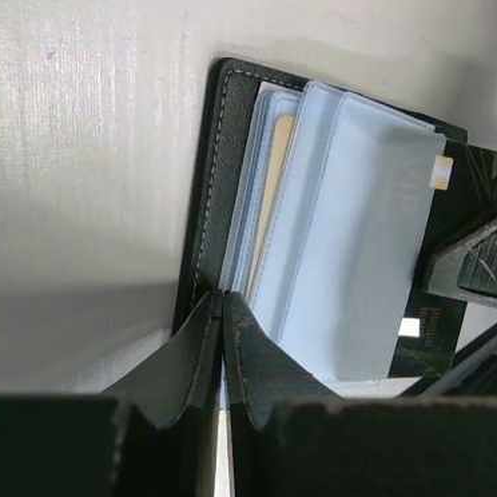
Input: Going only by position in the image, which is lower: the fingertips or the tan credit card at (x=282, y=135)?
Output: The fingertips
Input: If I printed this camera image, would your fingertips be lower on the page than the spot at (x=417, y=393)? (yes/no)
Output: No
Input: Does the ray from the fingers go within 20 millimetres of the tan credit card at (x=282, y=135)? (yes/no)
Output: No
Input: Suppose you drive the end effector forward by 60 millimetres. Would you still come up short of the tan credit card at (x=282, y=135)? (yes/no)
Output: No
